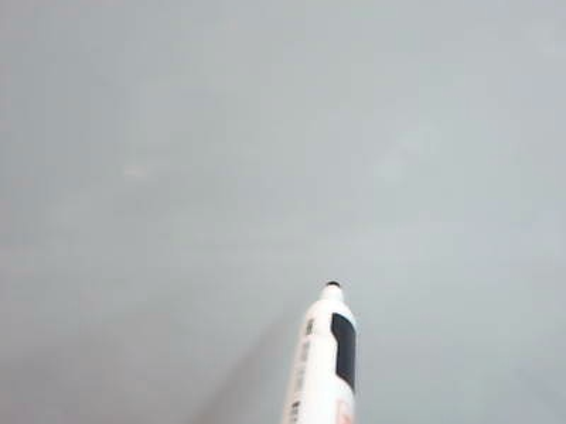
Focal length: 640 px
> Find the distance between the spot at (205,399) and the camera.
27.9 centimeters
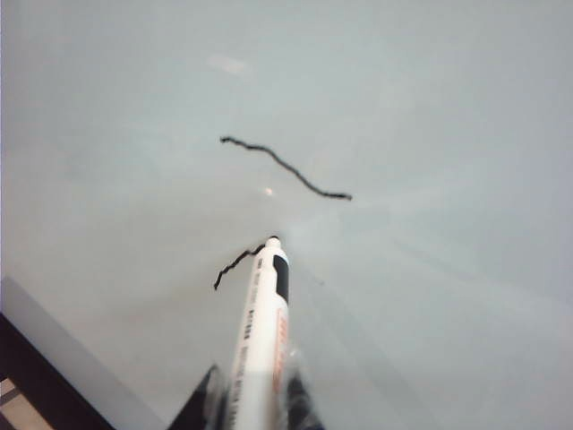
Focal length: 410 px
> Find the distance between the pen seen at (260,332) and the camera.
11.0 centimeters
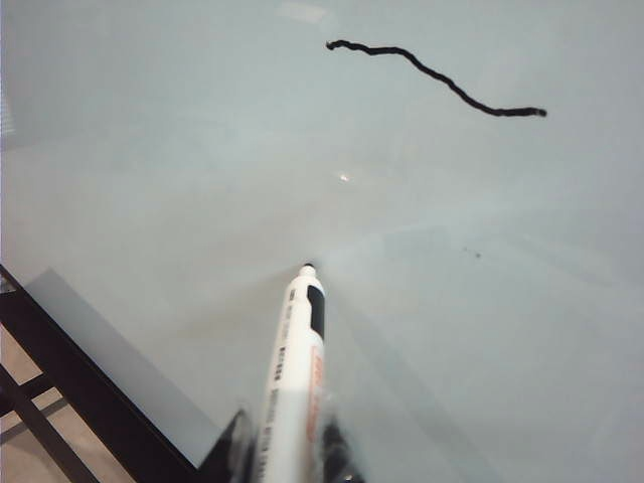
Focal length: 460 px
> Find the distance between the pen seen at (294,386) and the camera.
10.8 centimeters
